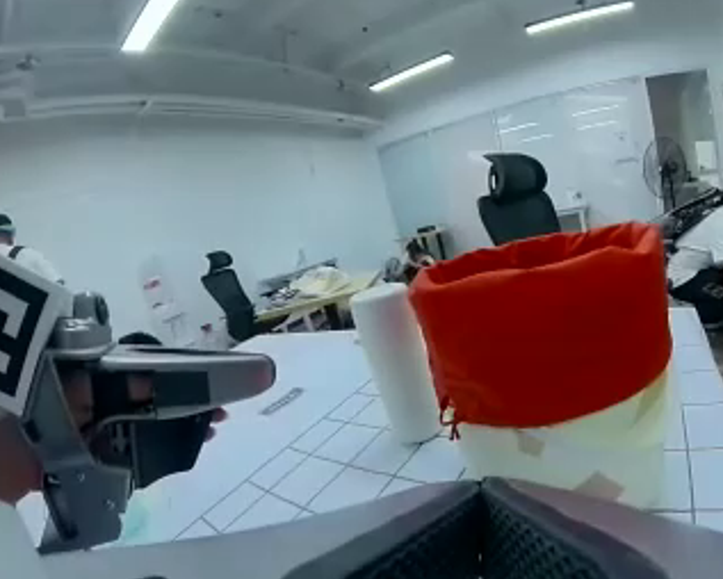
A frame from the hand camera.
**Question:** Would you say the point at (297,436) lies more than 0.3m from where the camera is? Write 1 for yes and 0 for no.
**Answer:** 1

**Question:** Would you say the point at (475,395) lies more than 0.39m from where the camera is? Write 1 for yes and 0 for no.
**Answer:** 0

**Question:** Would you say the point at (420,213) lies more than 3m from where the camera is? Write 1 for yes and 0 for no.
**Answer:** 1

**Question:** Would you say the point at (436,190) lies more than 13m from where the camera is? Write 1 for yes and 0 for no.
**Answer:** 0

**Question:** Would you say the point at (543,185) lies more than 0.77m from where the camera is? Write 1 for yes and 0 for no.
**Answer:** 1

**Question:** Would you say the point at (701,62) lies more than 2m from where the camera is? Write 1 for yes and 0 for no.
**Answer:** 1

